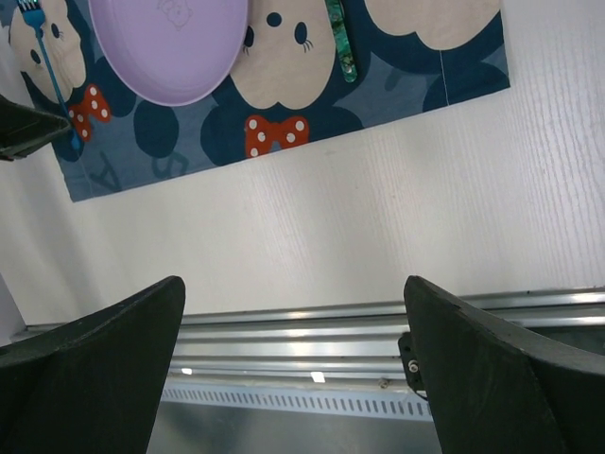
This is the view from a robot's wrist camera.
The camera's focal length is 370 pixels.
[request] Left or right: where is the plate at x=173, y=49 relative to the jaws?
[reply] left
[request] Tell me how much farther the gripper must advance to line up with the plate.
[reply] 13.1 inches
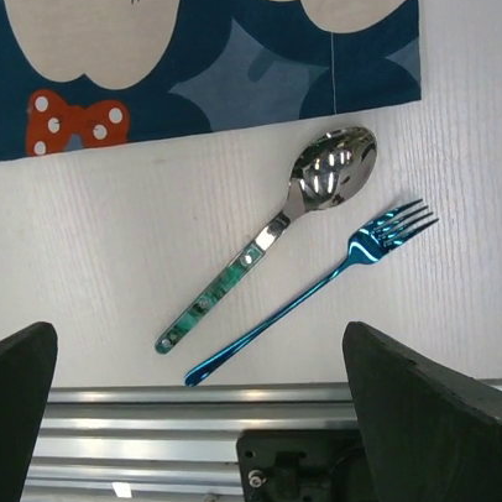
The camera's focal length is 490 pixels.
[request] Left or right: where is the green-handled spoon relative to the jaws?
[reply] right
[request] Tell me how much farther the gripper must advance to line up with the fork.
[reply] 5.2 inches
